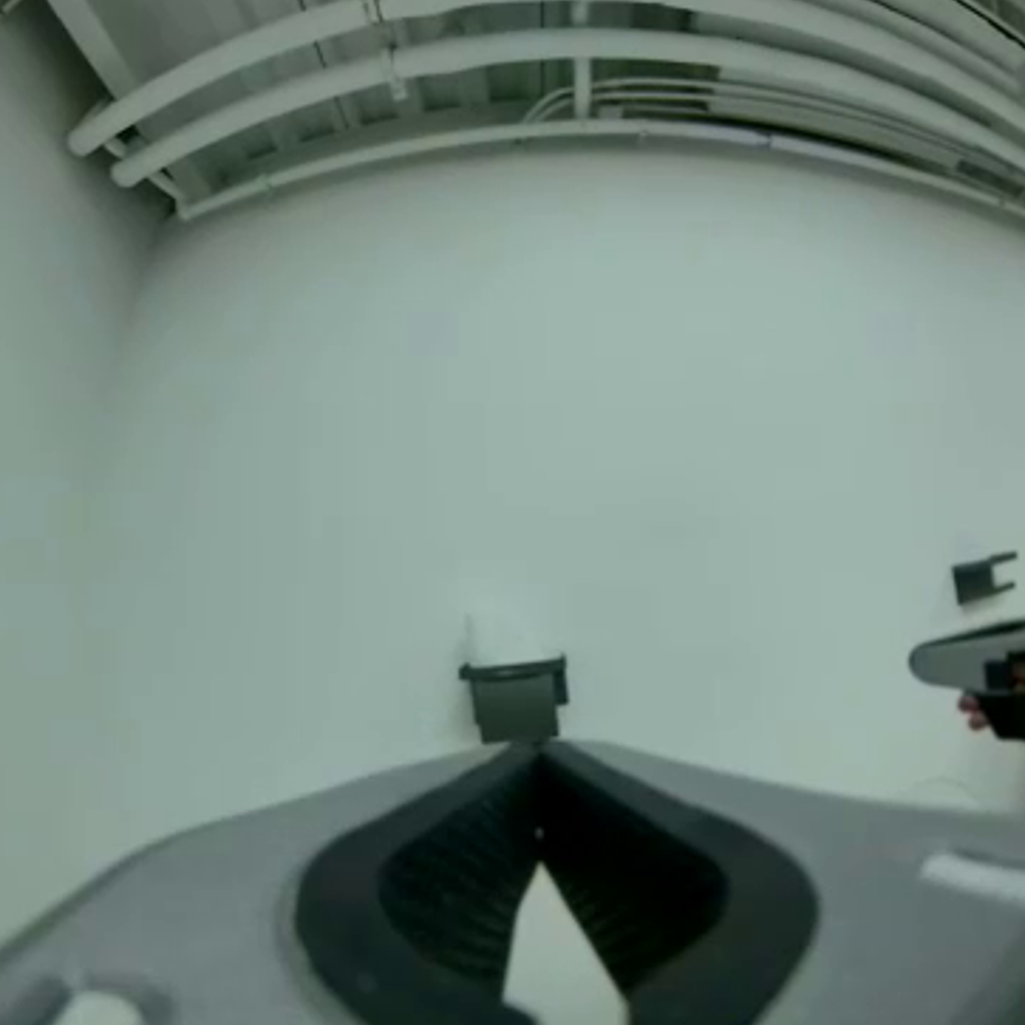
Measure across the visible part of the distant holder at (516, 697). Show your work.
True span ≈ 16.4 cm
Edges: (470, 705), (563, 699)
Span in the image = √((563 − 470)² + (705 − 699)²) = 93 px
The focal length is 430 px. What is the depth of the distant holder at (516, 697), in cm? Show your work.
Distance from the camera = focal length × true span ÷ span in the image = 430 × 16.4 ÷ 93 = 75.8 cm
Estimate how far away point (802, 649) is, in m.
0.805
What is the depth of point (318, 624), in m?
0.853
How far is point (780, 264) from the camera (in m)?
1.012
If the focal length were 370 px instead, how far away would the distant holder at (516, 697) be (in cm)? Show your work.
Distance from the camera = focal length × true span ÷ span in the image = 370 × 16.4 ÷ 93 = 65.2 cm
